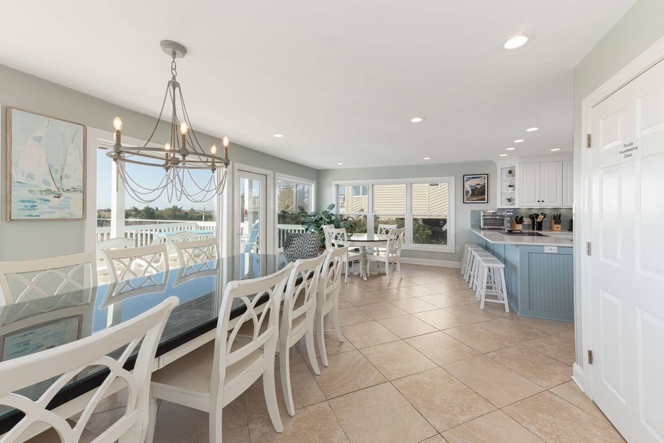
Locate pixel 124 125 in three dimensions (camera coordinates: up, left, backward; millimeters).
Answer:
(1026, 2215, -3100)

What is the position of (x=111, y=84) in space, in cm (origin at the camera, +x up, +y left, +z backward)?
(119, 192, -253)

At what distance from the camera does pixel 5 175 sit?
2207mm

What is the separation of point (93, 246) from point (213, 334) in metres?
2.27

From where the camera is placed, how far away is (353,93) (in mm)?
2684

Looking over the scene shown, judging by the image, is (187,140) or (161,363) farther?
(187,140)

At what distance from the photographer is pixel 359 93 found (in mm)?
2674

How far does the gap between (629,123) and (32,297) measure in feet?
13.9

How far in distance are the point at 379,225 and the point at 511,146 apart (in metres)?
3.08

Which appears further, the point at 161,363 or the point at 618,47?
the point at 618,47

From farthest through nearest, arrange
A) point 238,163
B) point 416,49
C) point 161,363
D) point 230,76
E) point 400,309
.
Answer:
point 238,163 → point 400,309 → point 230,76 → point 416,49 → point 161,363

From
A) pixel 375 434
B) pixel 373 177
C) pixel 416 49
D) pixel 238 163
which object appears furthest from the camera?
pixel 373 177

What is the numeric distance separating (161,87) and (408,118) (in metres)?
2.53

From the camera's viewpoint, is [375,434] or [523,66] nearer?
[375,434]

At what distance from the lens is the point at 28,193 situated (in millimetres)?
2336

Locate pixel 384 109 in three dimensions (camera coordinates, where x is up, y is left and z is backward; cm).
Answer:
(119, -55, -309)

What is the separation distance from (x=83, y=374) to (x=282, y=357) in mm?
1078

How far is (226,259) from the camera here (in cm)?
290

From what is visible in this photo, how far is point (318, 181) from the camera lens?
25.1 feet

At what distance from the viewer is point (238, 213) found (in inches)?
188

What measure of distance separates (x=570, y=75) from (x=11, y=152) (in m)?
4.42

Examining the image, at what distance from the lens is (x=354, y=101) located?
9.43 feet

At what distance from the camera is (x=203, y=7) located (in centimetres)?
157
